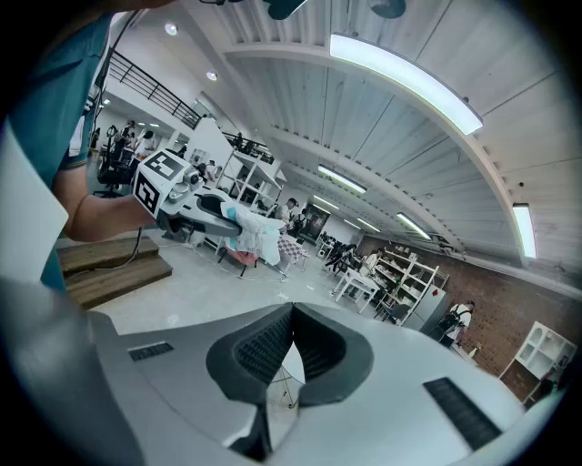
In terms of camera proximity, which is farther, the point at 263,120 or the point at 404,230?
the point at 404,230

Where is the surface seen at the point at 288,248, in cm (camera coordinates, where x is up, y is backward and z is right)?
(-40.9, -344.9, -10.0)

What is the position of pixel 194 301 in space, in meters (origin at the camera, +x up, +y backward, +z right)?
(-0.902, -1.457, -1.289)

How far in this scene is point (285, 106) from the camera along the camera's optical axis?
2.08 meters

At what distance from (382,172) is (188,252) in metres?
4.46

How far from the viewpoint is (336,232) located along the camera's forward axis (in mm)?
6703

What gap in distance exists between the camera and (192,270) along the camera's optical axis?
1945 mm

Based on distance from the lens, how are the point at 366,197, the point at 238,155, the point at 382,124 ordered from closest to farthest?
the point at 382,124 → the point at 238,155 → the point at 366,197

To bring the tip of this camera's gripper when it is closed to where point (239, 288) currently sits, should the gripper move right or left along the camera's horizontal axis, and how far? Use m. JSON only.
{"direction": "left", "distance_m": 0.916}

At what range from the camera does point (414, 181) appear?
218.6 cm

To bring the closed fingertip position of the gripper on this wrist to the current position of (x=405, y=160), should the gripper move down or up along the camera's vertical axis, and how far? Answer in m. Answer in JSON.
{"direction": "up", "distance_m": 1.332}

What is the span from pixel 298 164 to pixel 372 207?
3341 mm

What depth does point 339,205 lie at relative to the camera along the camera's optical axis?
238.86 inches

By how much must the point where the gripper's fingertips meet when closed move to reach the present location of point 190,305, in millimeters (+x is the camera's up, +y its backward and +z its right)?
(-862, -1268, -1281)

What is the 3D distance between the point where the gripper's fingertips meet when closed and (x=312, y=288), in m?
3.79

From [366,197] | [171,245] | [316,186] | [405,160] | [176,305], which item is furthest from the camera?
[316,186]

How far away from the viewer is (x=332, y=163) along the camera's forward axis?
3.40 metres

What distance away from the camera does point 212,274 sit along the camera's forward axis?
84.75 inches

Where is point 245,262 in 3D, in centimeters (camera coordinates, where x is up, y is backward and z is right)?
(-56.6, -249.6, -88.6)

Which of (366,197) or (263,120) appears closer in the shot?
(263,120)

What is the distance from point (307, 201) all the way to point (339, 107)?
16.032 feet

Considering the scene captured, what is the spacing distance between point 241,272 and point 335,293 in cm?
285.6

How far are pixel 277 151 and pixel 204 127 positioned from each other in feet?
20.09

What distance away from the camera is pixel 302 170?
5.09m

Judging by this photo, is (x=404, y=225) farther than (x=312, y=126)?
Yes

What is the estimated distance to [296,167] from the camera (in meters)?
5.10

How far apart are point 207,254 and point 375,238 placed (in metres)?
7.41
